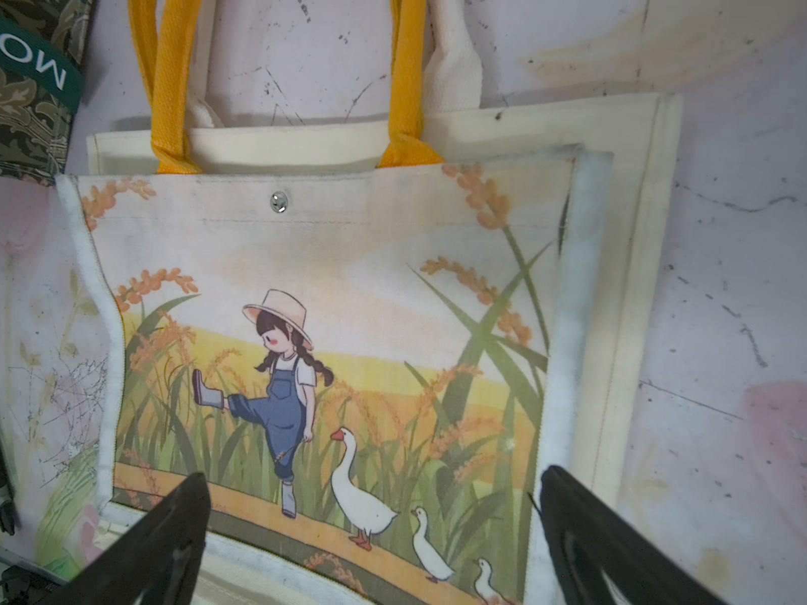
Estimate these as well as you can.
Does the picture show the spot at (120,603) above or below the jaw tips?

In the picture, the spot at (120,603) is below the jaw tips.

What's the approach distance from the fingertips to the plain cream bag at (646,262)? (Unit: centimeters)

7.9 centimetres.

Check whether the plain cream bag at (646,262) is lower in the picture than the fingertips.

No.

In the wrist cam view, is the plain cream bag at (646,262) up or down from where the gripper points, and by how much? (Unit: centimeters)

You need 3.3 centimetres up.

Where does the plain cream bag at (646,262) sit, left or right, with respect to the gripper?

I'd say right.

